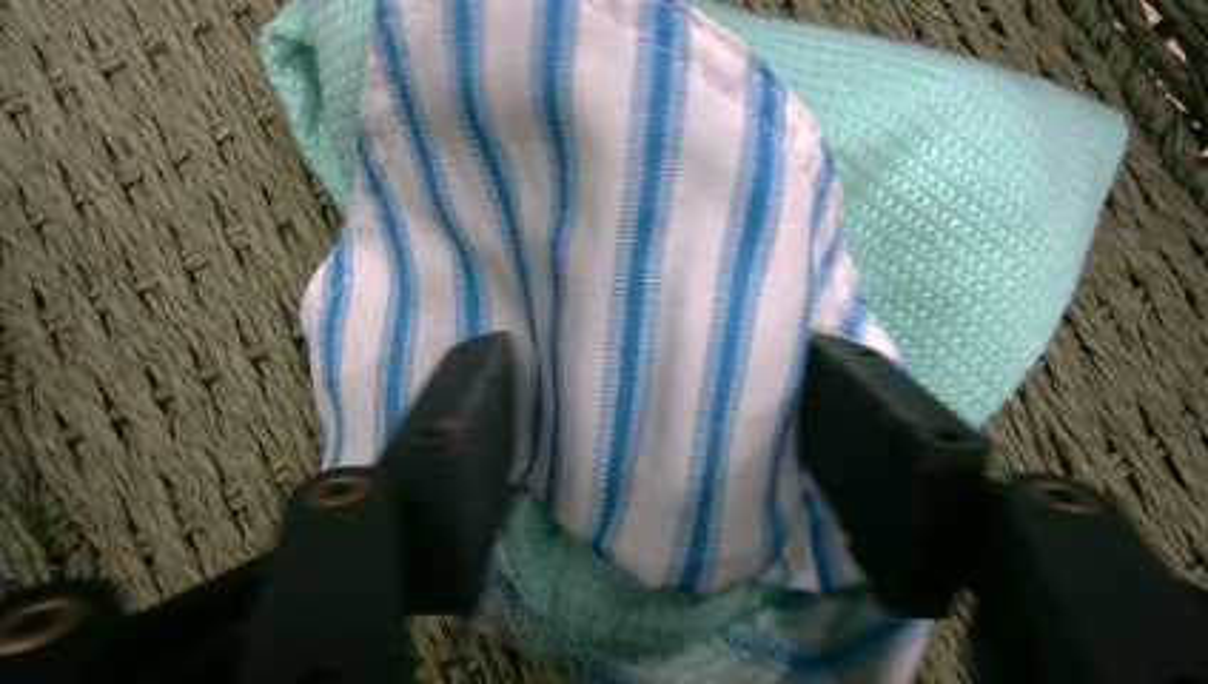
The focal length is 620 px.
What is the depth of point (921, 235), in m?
0.104
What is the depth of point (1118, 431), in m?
0.133
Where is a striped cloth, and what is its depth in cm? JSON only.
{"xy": [594, 209], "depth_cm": 8.3}
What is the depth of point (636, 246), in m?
0.083
